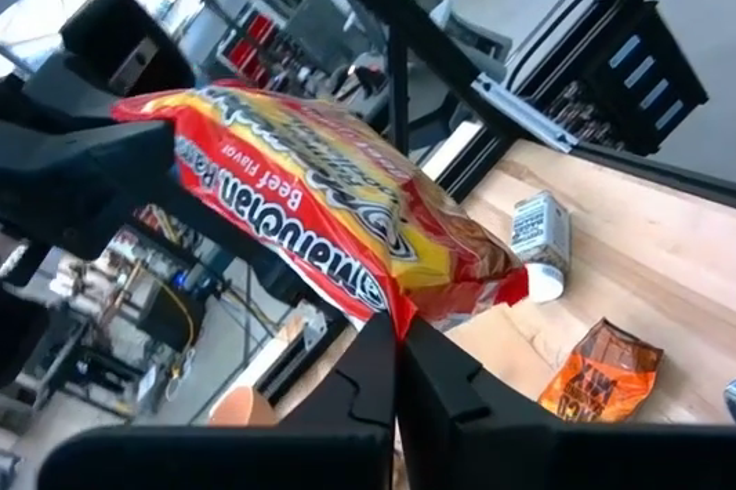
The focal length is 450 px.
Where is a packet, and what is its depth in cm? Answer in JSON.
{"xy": [285, 163], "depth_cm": 12.8}
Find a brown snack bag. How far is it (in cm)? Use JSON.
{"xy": [598, 389], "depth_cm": 33.0}
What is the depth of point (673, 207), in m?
0.38
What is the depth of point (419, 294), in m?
0.11
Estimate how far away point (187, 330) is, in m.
5.02
